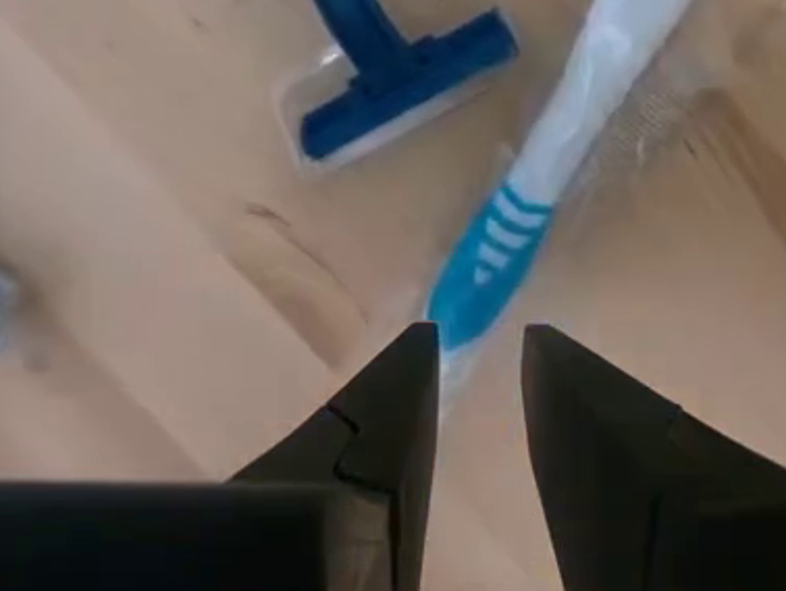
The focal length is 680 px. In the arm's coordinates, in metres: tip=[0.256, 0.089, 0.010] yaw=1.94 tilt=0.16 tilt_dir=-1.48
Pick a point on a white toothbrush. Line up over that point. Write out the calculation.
White toothbrush: at (587, 84)
Where the gripper would land: (497, 318)
Offset right in the picture ≈ 0.012 m
Offset up in the picture ≈ 0.040 m
Picture right, in the arm's axes = (cos(yaw), sin(yaw)) = (cos(1.94), sin(1.94)) = (-0.361, 0.933)
Picture up, in the arm's axes = (-sin(yaw), cos(yaw)) = (-0.933, -0.361)
Move = offset right × picture right + offset up × picture up = 0.012 × (-0.361, 0.933) + 0.040 × (-0.933, -0.361) = (-0.042, -0.003) m
New position = tip + move = (0.256, 0.089) + (-0.042, -0.003) = (0.214, 0.086) m
Distance to move = √((-0.042)² + (-0.003)²) = 0.042 m
Lined up before moving (within 0.02 m)? 0.042 ≥ 0.02, so no
